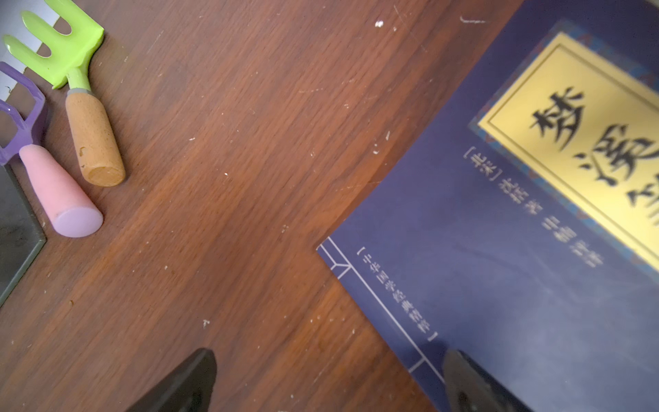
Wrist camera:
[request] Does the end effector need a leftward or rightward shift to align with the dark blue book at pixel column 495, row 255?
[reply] Right.
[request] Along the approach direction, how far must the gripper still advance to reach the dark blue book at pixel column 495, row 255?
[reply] Around 0.017 m.
